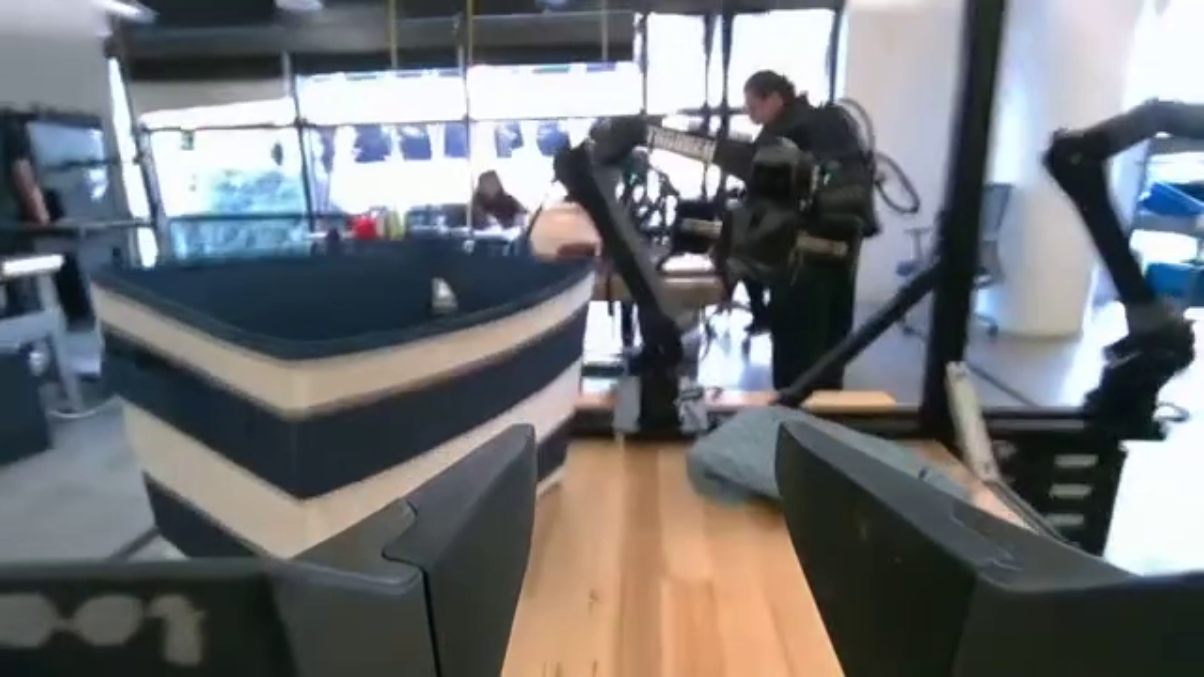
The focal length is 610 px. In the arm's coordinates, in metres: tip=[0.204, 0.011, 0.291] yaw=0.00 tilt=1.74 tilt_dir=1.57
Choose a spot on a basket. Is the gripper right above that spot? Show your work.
Basket: pixel (339, 377)
Going straight down, the gripper lands: below the image
Error right in the image ≈ -0.175 m
Error up in the image ≈ 0.256 m
Image right, in the arm's axes = (cos(yaw), sin(yaw)) = (cos(0.00), sin(0.00)) = (1.000, 0.000)
Image up, in the arm's axes = (-sin(yaw), cos(yaw)) = (0.000, 1.000)
Move = error right × image right + error up × image up = -0.175 × (1.000, 0.000) + 0.256 × (0.000, 1.000) = (-0.175, 0.256) m
New position = tip + move = (0.204, 0.011) + (-0.175, 0.256) = (0.029, 0.267) m
Distance to move = √((-0.175)² + 0.256²) = 0.310 m
Lined up (within 0.02 m)? 0.310 ≥ 0.02, so no
